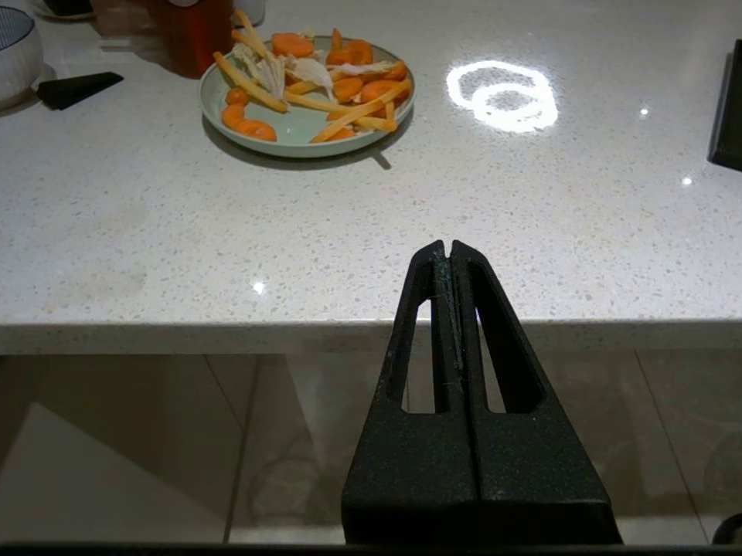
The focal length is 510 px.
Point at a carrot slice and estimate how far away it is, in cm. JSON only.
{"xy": [289, 43], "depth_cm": 47.7}
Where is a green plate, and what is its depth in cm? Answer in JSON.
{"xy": [299, 124], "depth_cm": 44.7}
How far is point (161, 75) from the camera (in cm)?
50.8
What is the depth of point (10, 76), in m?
0.434
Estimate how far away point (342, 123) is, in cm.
41.5
